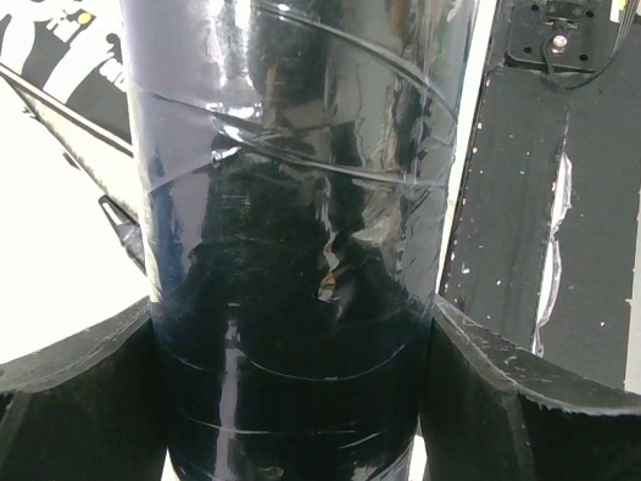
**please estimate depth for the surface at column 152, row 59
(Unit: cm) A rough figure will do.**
8 centimeters

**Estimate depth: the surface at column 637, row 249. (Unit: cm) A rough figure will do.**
31 centimeters

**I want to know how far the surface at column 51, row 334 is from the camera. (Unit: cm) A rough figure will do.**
35 centimeters

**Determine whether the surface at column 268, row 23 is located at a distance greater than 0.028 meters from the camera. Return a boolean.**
true

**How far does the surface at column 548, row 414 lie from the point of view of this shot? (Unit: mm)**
59 millimeters

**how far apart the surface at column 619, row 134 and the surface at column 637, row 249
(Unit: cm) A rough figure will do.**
8 centimeters

